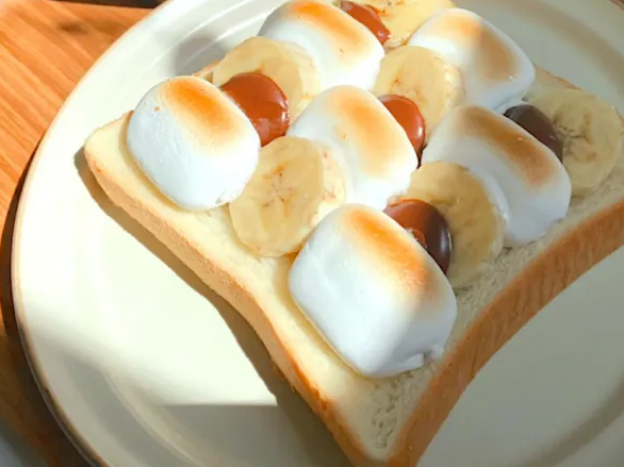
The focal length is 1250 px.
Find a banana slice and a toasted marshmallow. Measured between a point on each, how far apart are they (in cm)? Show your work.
Banana slice: pixel (462, 216), depth ≈ 32.4 cm
Toasted marshmallow: pixel (372, 292), depth ≈ 30.2 cm
Gap across the image ≈ 2.8 cm
Depth gap = 32.4 − 30.2 = 2.2 cm
Straight-line distance = √(gap across the image² + depth gap²) = √(2.8² + 2.2²) = 3.6 cm
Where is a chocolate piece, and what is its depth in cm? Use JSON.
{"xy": [425, 228], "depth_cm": 32.1}
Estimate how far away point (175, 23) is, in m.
0.386
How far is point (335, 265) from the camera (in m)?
0.309
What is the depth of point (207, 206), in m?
0.334
